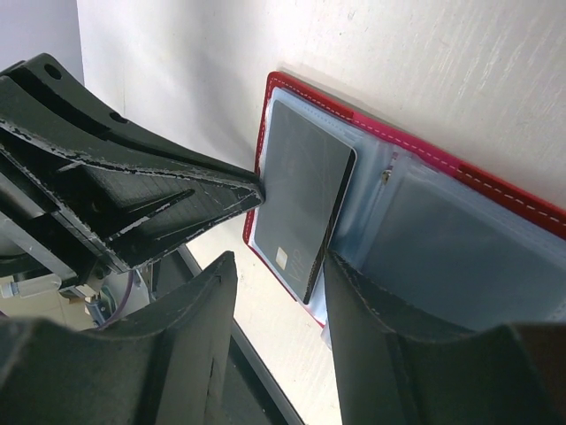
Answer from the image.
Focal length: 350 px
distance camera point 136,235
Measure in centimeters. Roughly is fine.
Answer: Approximately 18 cm.
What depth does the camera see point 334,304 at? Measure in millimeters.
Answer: Approximately 121 mm.
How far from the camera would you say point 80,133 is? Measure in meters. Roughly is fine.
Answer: Approximately 0.15 m.
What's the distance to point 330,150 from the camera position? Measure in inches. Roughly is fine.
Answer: Approximately 5 in.
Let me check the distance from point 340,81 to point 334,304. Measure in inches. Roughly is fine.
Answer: Approximately 3 in.
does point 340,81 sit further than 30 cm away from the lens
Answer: No.
